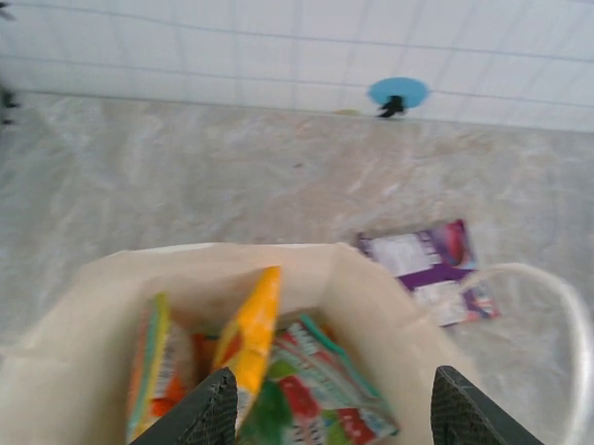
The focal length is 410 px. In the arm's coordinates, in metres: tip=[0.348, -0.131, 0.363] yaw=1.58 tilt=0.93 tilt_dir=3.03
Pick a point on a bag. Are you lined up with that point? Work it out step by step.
Bag: pixel (82, 299)
Spot straight below the gripper: (286, 422)
Error right in the image ≈ -0.113 m
Error up in the image ≈ 0.055 m
Image right, in the arm's axes = (cos(yaw), sin(yaw)) = (cos(1.58), sin(1.58)) = (-0.009, 1.000)
Image up, in the arm's axes = (-sin(yaw), cos(yaw)) = (-1.000, -0.009)
Move = error right × image right + error up × image up = -0.113 × (-0.009, 1.000) + 0.055 × (-1.000, -0.009) = (-0.054, -0.113) m
Target = tip + move = (0.348, -0.131) + (-0.054, -0.113) = (0.294, -0.244) m
Length of the move = √((-0.054)² + (-0.113)²) = 0.125 m
Lined up (within 0.02 m)? 0.125 ≥ 0.02, so no
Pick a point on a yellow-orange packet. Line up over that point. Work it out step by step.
Yellow-orange packet: pixel (252, 329)
Spot straight below the gripper: (286, 422)
Error right in the image ≈ -0.027 m
Error up in the image ≈ 0.051 m
Image right, in the arm's axes = (cos(yaw), sin(yaw)) = (cos(1.58), sin(1.58)) = (-0.009, 1.000)
Image up, in the arm's axes = (-sin(yaw), cos(yaw)) = (-1.000, -0.009)
Move = error right × image right + error up × image up = -0.027 × (-0.009, 1.000) + 0.051 × (-1.000, -0.009) = (-0.051, -0.027) m
Target = tip + move = (0.348, -0.131) + (-0.051, -0.027) = (0.297, -0.158) m
Length of the move = √((-0.051)² + (-0.027)²) = 0.058 m
Lined up to begin with (within 0.02 m)? 0.058 ≥ 0.02, so no
